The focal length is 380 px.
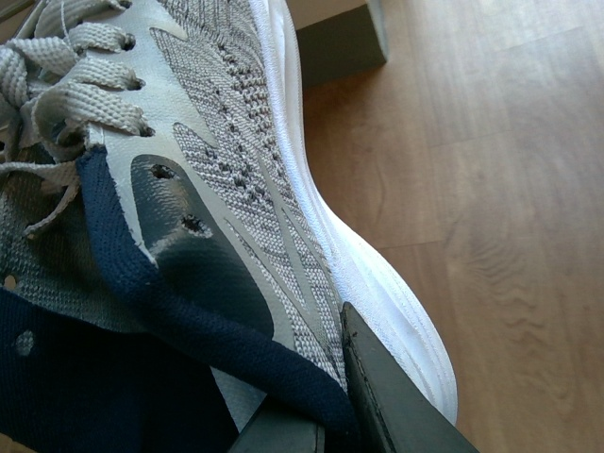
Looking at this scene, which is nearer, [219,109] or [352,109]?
[219,109]

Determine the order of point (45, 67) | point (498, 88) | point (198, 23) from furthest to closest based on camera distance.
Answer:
point (498, 88), point (198, 23), point (45, 67)

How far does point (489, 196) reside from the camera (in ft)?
1.656

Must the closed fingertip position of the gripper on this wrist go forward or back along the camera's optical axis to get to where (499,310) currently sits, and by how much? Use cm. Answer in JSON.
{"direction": "forward", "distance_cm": 36.0}

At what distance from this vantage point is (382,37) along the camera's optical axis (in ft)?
1.907

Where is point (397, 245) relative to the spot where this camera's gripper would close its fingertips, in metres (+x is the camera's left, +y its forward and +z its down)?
(-0.127, 0.430, -0.001)

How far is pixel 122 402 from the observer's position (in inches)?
4.07

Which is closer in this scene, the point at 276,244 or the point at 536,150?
the point at 276,244

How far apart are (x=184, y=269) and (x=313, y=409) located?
1.24 inches

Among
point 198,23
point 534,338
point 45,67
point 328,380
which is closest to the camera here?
point 328,380

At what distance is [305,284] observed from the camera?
0.276ft

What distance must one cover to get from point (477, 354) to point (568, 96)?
0.366m

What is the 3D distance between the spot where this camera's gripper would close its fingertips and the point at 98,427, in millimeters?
70

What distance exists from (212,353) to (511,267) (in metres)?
0.498

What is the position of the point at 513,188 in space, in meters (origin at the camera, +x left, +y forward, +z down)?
(-0.282, 0.498, -0.057)

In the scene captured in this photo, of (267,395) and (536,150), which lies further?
(536,150)

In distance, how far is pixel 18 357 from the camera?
0.302 feet

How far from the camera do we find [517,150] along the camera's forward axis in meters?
0.508

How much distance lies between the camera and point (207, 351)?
61mm

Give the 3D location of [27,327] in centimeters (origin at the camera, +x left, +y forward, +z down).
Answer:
(6.9, 9.3, 2.4)

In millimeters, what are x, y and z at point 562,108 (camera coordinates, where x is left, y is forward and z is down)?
(-350, 502, -166)

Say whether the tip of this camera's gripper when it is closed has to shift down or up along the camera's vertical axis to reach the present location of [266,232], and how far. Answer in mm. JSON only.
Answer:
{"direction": "up", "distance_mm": 22}

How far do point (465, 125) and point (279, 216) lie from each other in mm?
535

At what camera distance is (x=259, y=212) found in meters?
0.086

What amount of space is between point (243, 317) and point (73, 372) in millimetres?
65

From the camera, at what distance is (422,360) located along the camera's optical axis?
125 mm

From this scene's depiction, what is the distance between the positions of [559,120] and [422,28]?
0.877ft
